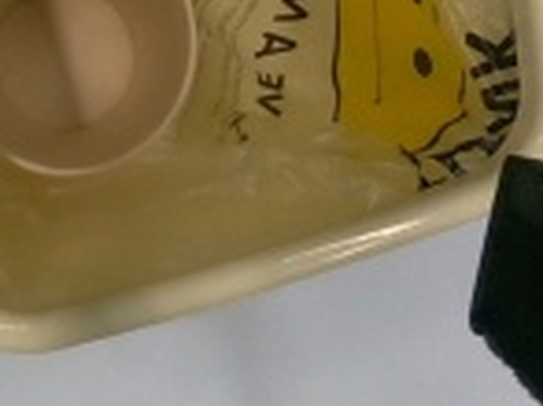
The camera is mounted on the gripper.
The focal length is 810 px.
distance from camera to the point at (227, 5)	299 mm
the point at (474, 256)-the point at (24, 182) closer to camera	the point at (24, 182)
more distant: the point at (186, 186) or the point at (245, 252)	the point at (186, 186)
